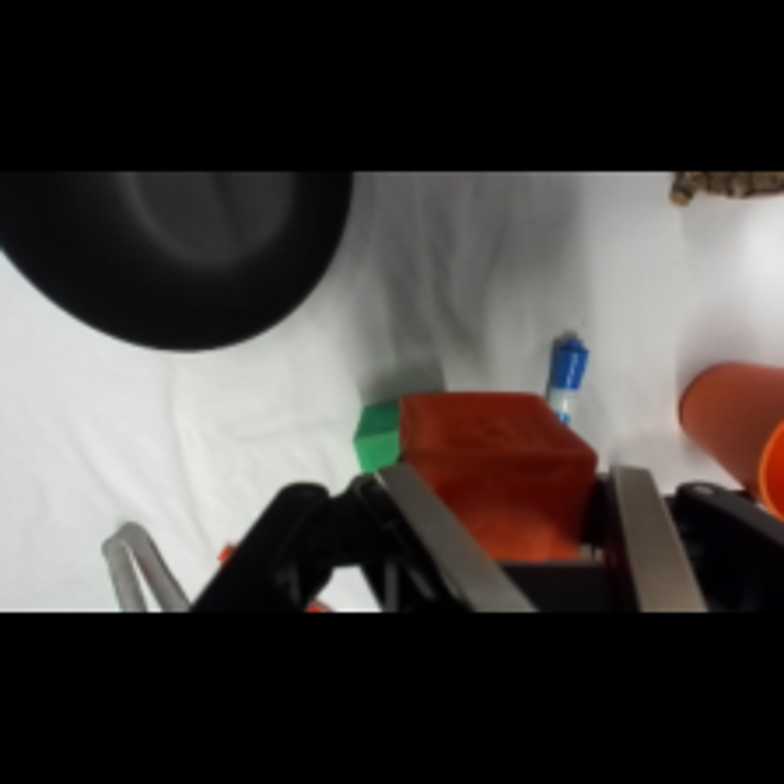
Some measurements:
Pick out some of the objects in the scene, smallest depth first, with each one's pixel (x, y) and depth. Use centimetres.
red plastic object: [512, 470], 11.7 cm
orange cup: [736, 414], 22.4 cm
green block: [376, 442], 23.5 cm
black bowl: [159, 260], 24.8 cm
blue marker: [572, 358], 25.2 cm

